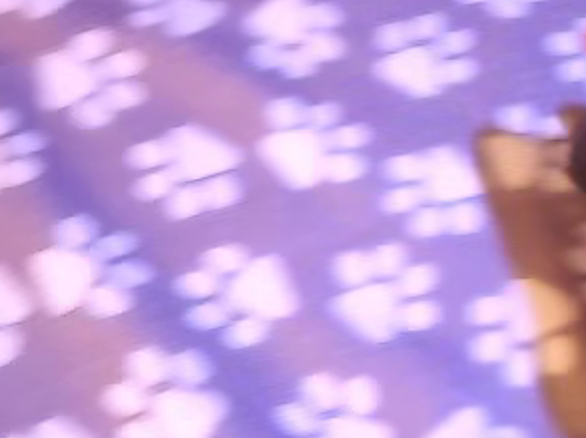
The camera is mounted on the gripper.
So how far away from us is the spot at 152,373 in this picture (meters)? Round it. Leave out the unit.
0.26
So how far away from us is the spot at 216,46 in this picture (meters)? Round it. Leave out the unit.
0.31
So how far away from us is the spot at 48,52 in this picture (meters)? Round it. Leave out the unit.
0.30
So how far away from us is the spot at 62,76 in this picture (meters)? Round it. Leave out the unit.
0.30
So how far away from us is the spot at 467,411 in this picture (meters)? Round it. Leave out the unit.
0.26
So how far away from us is the spot at 413,399 in this picture (meters)? Round it. Leave out the unit.
0.26
